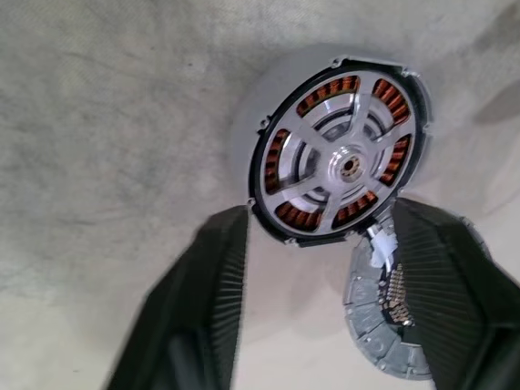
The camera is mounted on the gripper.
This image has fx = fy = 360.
narrower than 15 cm, the shiny spoked rotor?
Answer: Yes
